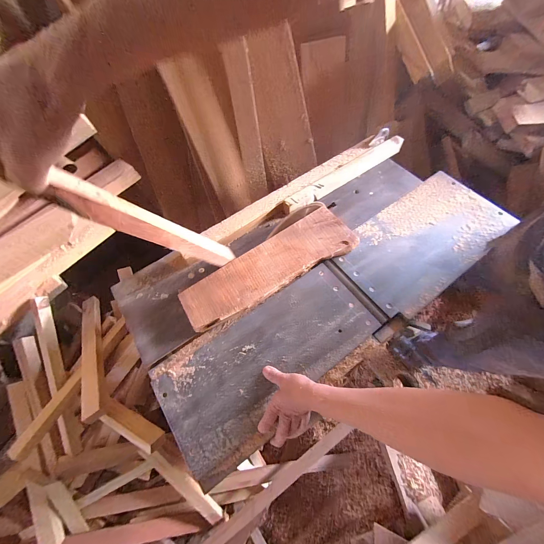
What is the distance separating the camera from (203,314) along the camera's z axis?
56.7 cm

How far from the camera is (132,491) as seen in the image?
32.26 inches

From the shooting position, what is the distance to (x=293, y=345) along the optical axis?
1.812 ft

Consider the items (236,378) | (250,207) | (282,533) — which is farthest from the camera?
(282,533)

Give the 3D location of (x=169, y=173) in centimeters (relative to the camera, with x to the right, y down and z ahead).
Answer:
(-34.1, -32.9, 82.2)

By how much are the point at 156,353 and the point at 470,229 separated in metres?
0.86

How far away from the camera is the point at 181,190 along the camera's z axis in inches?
34.00

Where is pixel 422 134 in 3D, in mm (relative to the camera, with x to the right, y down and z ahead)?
(652, -598, 1070)

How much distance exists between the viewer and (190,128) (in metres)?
0.75

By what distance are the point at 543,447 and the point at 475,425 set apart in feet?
0.16

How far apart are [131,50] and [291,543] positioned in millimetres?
1286

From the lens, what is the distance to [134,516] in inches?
32.03

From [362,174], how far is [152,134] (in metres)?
0.65

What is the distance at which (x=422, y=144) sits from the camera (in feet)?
3.58

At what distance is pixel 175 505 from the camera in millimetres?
839

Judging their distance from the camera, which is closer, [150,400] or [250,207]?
[250,207]

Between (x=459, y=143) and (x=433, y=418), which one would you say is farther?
(x=459, y=143)

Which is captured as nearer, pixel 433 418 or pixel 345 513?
pixel 433 418

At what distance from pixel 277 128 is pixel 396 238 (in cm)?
50.5

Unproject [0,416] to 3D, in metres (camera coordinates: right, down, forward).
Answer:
(-0.981, 0.522, 0.889)

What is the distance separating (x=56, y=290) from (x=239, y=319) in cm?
57.7

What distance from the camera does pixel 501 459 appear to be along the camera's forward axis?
228mm

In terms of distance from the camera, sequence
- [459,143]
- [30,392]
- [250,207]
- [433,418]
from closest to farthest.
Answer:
[433,418] < [250,207] < [30,392] < [459,143]
